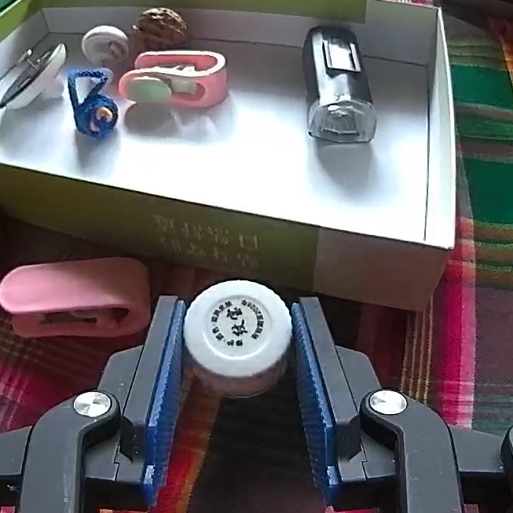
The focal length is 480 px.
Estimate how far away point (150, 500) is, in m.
0.07
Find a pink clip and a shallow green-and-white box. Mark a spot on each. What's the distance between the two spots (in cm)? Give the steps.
Pink clip: pixel (190, 79), depth ≈ 21.2 cm
Shallow green-and-white box: pixel (229, 189), depth ≈ 18.7 cm
Gap in the image plane ≈ 5.2 cm
Depth gap = 21.2 - 18.7 = 2.5 cm
Total distance = sqrt(gap in the image plane^2 + depth gap^2) = sqrt(5.2^2 + 2.5^2) = 5.8 cm
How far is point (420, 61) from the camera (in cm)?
23.1
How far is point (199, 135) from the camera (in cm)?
20.9
